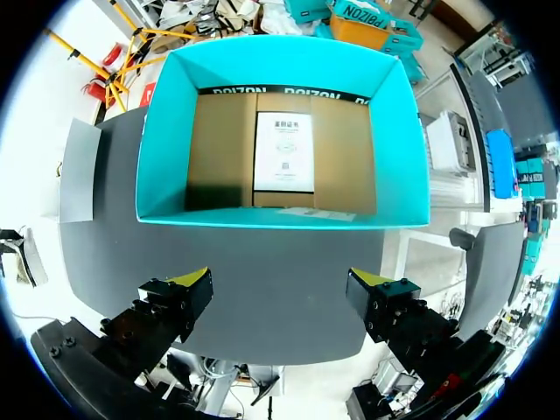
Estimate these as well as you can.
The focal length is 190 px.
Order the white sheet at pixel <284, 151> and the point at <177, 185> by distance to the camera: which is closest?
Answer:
the point at <177, 185>
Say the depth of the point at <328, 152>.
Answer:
roughly 34.6 cm
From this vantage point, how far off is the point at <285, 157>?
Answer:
roughly 34.7 cm
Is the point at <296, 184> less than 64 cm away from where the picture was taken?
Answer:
yes
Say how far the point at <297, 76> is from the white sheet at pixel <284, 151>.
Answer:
roughly 15.4 cm
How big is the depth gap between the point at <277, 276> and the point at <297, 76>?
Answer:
roughly 6.9 cm
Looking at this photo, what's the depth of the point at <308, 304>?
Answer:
roughly 35.3 cm
